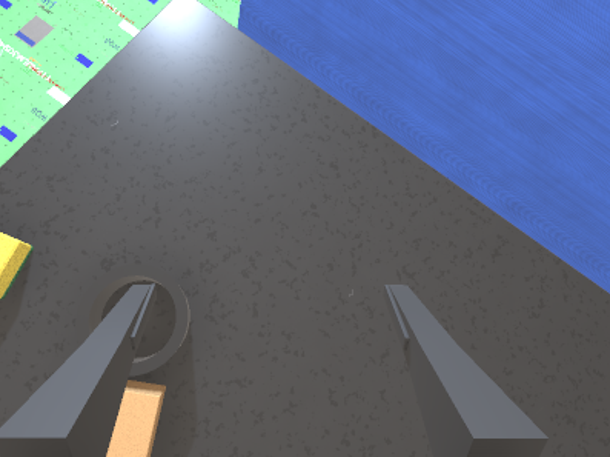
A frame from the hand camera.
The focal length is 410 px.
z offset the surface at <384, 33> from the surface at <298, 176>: 0.12 m
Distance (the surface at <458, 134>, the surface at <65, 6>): 1.15 m
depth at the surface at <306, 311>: 0.45 m
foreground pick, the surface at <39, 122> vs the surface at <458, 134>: The surface at <458, 134>
